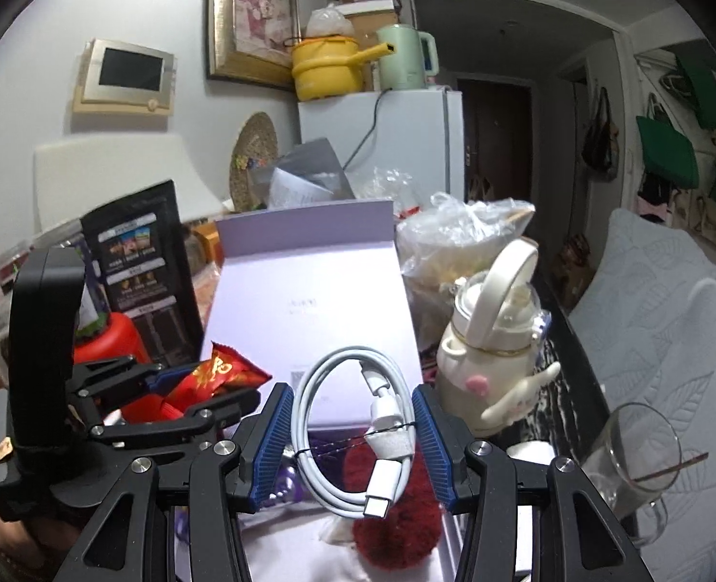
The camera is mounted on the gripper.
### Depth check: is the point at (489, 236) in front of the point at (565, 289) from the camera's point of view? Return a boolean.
true

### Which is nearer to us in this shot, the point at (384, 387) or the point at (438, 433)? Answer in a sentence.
The point at (438, 433) is closer to the camera.

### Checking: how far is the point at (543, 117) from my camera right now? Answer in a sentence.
The camera is 244.4 cm from the point at (543, 117).

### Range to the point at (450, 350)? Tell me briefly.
Roughly 23.5 cm from the viewpoint.

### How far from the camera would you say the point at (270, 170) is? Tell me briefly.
Looks like 50.0 cm.

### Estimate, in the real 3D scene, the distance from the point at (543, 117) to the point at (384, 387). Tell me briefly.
Roughly 373.2 cm in a straight line.

